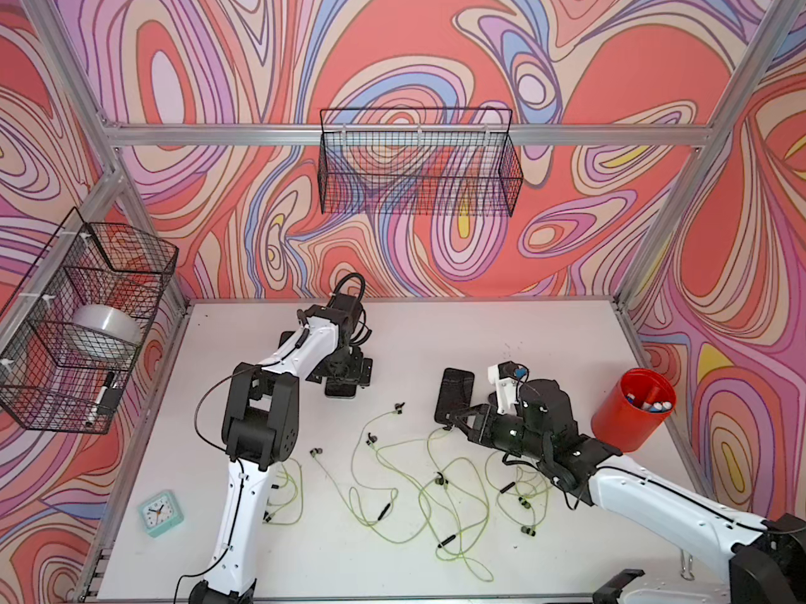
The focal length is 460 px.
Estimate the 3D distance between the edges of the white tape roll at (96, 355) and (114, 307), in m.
0.084
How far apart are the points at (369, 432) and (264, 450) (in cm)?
37.6
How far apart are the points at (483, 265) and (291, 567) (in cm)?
82.2
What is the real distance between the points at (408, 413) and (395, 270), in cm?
39.6
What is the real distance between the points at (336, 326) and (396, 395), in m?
0.307
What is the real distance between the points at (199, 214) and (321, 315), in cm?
47.7
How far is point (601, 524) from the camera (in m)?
0.860
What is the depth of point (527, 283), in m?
1.236
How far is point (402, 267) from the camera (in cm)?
119.5
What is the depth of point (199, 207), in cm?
105.4
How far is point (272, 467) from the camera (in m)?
0.653
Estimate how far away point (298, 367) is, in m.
0.671
